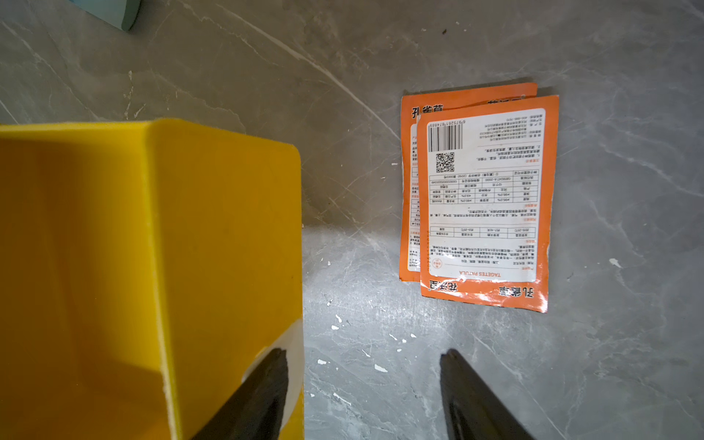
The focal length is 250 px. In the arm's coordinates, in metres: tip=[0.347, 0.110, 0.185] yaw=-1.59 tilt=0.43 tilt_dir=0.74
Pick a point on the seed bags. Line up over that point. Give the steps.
Seed bags: pixel (480, 198)
Where the gripper would land: (410, 246)
Error right in the image ≈ 0.062 m
Error up in the image ≈ 0.049 m
Image right, in the arm's axes = (cos(yaw), sin(yaw)) = (cos(-1.59), sin(-1.59)) = (-0.019, -1.000)
Image up, in the arm's axes = (-sin(yaw), cos(yaw)) = (1.000, -0.019)
Move = error right × image right + error up × image up = 0.062 × (-0.019, -1.000) + 0.049 × (1.000, -0.019) = (0.048, -0.063) m
Goal = tip + move = (0.347, 0.110) + (0.048, -0.063) = (0.395, 0.047) m
Distance to move = √(0.048² + (-0.063)²) = 0.079 m
Lined up before moving (within 0.02 m)? 0.079 ≥ 0.02, so no
